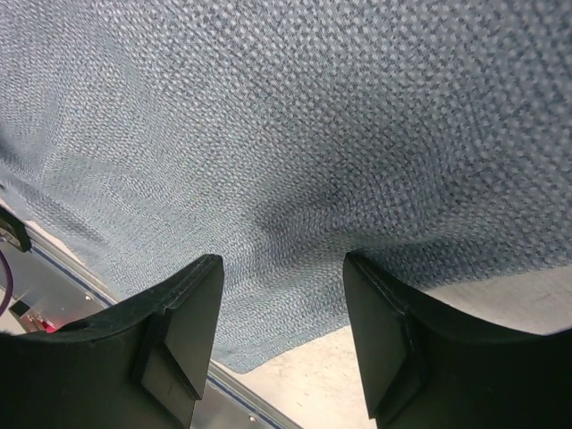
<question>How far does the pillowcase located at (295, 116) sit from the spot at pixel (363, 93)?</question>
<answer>24 mm</answer>
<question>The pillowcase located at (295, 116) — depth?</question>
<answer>113 mm</answer>
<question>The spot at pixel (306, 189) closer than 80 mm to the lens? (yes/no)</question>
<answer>no</answer>
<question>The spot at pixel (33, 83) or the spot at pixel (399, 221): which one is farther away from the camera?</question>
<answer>the spot at pixel (33, 83)</answer>
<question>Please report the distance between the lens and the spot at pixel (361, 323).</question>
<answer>129 mm</answer>
